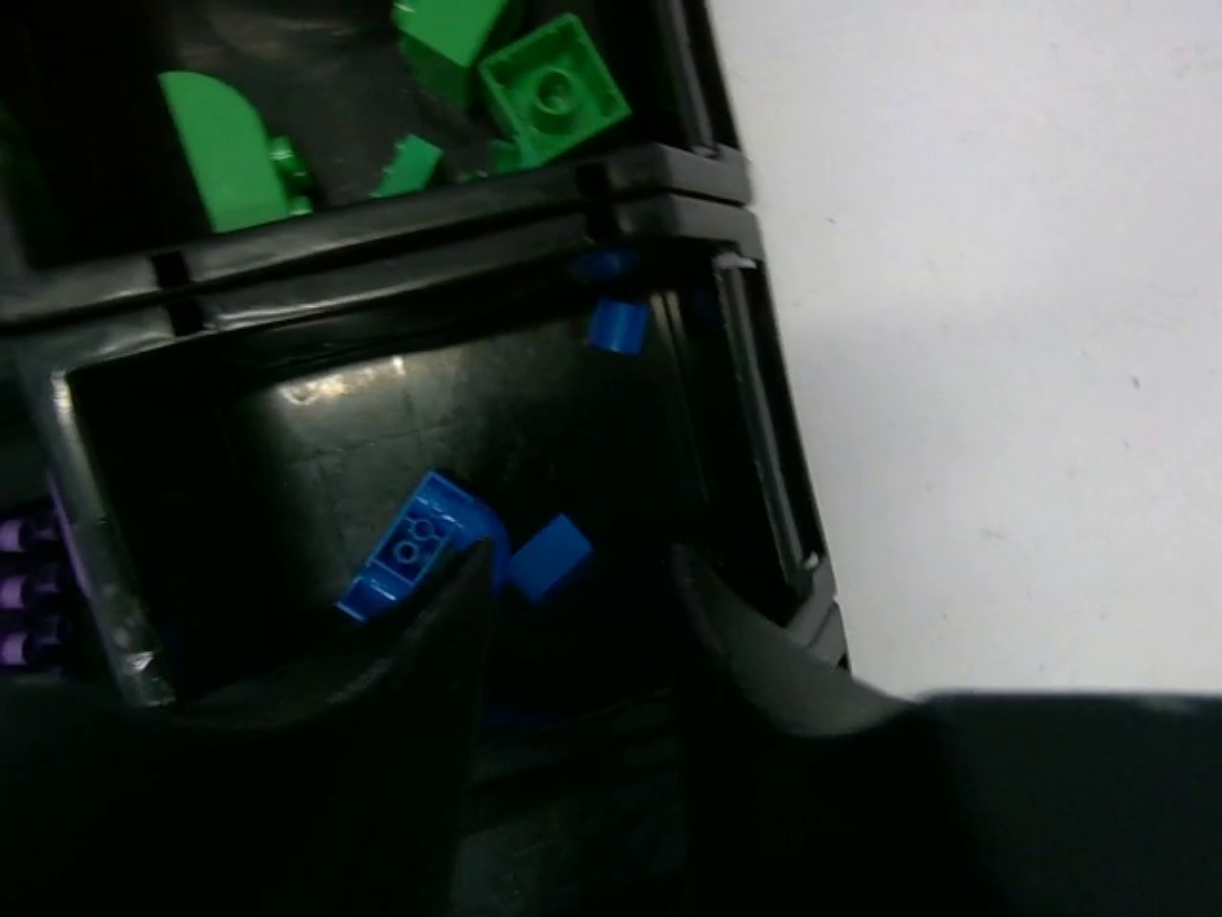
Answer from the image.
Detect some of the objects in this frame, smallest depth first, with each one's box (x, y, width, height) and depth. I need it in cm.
- black plastic bin: [0, 0, 748, 327]; 18.8 cm
- green toy brick: [160, 71, 151, 162]; 19.0 cm
- green toy brick: [372, 136, 69, 61]; 21.1 cm
- green toy brick: [479, 13, 151, 155]; 21.7 cm
- blue toy brick: [338, 472, 170, 149]; 21.7 cm
- black plastic bin: [19, 197, 815, 521]; 22.0 cm
- blue toy brick: [508, 514, 84, 90]; 23.4 cm
- blue toy brick: [588, 298, 63, 57]; 23.5 cm

